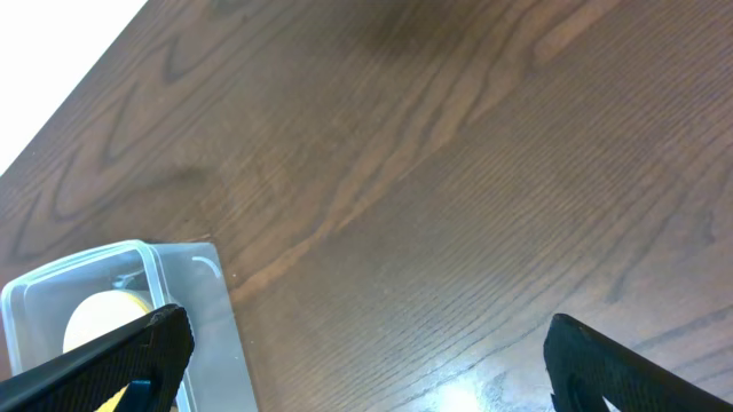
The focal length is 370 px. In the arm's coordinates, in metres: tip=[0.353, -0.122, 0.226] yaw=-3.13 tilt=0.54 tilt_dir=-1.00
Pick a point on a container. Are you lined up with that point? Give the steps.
Container: at (172, 270)
Going straight down, the gripper lands at: (446, 252)
Offset right in the picture ≈ -0.220 m
Offset up in the picture ≈ -0.017 m
Picture right, in the arm's axes = (cos(yaw), sin(yaw)) = (cos(-3.13), sin(-3.13)) = (-1.000, -0.012)
Picture up, in the arm's axes = (-sin(yaw), cos(yaw)) = (0.012, -1.000)
Move = offset right · picture right + offset up · picture up = -0.220 · (-1.000, -0.012) + (-0.017) · (0.012, -1.000) = (0.220, 0.020) m
New position = tip + move = (0.353, -0.122) + (0.220, 0.020) = (0.573, -0.102) m
Distance to move = √(0.220² + 0.020²) = 0.221 m
Lined up (within 0.02 m)? 0.221 ≥ 0.02, so no
